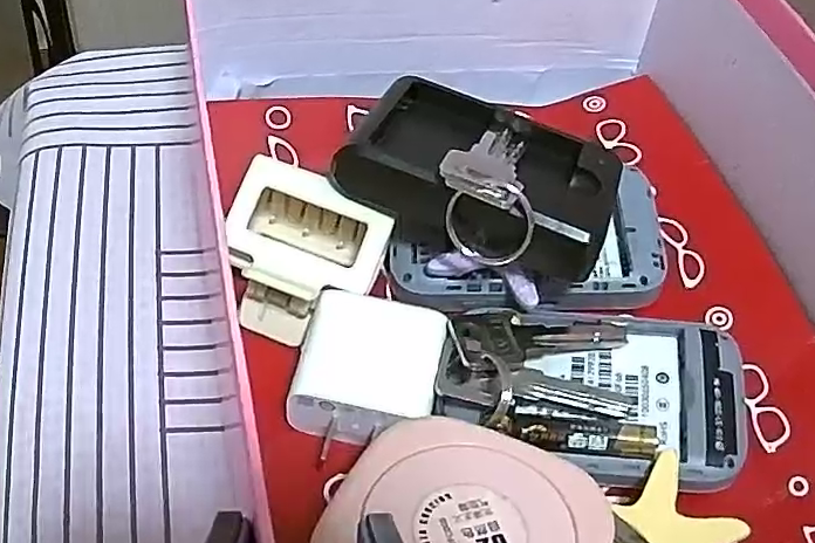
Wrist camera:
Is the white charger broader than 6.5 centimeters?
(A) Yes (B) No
B
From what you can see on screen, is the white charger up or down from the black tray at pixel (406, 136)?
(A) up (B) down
B
